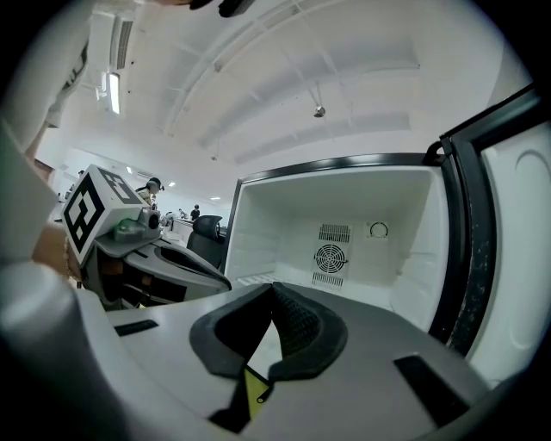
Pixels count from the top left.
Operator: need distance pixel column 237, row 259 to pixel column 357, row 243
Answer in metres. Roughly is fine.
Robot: 0.32 m
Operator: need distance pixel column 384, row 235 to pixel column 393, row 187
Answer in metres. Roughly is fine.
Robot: 0.17 m
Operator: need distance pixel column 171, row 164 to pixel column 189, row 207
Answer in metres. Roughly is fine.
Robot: 1.63 m
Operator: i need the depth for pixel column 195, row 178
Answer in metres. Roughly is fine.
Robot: 3.99 m
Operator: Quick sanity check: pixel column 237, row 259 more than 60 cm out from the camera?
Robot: no
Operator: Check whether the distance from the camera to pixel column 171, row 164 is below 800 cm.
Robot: yes
